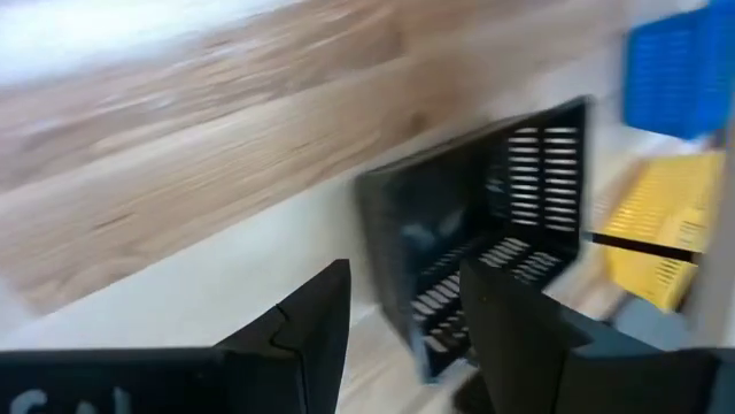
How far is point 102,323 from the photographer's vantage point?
14.1cm

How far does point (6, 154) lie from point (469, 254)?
22.7 centimetres

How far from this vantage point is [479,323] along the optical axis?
90 mm

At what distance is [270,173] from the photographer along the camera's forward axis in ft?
0.550

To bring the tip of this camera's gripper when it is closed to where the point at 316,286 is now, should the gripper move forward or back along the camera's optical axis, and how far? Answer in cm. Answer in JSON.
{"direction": "back", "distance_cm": 2.5}

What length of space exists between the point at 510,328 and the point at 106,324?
0.148 metres

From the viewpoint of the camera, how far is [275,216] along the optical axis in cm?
17.4

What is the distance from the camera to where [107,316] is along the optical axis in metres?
0.141

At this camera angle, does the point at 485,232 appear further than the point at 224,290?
Yes

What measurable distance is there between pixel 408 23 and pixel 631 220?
360 millimetres

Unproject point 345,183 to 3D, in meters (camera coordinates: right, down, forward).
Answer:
(-0.013, -0.014, 0.192)

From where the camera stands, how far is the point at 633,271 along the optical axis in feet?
1.322

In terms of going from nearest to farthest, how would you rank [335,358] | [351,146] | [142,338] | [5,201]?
[335,358]
[5,201]
[142,338]
[351,146]

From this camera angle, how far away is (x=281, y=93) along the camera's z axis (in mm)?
164

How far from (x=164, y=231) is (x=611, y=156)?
0.401 metres

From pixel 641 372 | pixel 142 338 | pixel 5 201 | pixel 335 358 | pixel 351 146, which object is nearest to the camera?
pixel 641 372

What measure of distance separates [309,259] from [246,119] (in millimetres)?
75

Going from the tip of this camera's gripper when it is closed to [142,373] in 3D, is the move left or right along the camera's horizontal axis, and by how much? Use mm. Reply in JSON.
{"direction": "left", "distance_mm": 32}

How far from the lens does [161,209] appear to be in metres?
0.145

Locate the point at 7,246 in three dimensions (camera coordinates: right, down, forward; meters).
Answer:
(-0.119, 0.012, 0.121)

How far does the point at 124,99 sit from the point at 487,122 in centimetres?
20.5

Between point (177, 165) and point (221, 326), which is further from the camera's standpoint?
point (221, 326)

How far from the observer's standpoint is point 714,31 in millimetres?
302

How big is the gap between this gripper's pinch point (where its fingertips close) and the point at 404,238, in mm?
114

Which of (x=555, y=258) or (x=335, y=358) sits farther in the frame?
(x=555, y=258)

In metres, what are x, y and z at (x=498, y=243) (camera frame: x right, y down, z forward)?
(0.086, 0.022, 0.250)

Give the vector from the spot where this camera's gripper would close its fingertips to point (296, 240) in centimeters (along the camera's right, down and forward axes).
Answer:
(-4.6, -0.4, 7.3)
